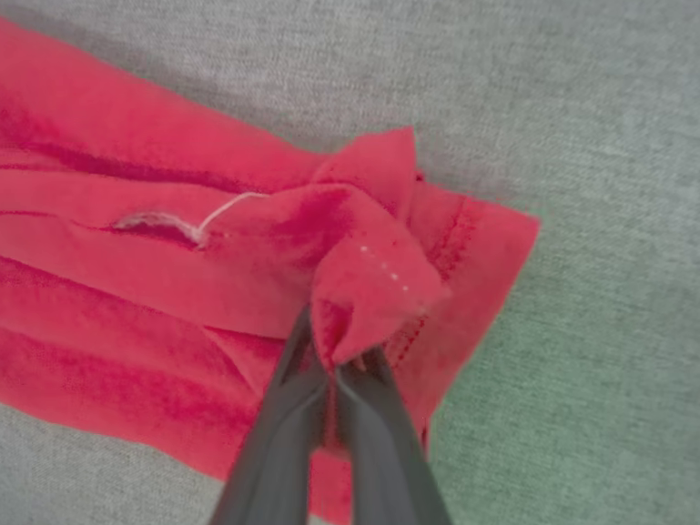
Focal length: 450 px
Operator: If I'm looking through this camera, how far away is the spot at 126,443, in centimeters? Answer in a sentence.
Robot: The spot at 126,443 is at a depth of 14.6 cm.
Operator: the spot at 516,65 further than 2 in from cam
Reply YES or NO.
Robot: YES
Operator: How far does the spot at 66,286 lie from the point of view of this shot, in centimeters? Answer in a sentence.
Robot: The spot at 66,286 is at a depth of 12.4 cm.
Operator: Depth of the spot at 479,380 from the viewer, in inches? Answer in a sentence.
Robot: The z-distance from the camera to the spot at 479,380 is 4.8 in.
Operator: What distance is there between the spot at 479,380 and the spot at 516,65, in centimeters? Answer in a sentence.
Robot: The segment joining the spot at 479,380 and the spot at 516,65 has a length of 8.1 cm.
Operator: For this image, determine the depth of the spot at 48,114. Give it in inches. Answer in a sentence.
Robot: Looking through the camera, the spot at 48,114 is about 4.2 in away.
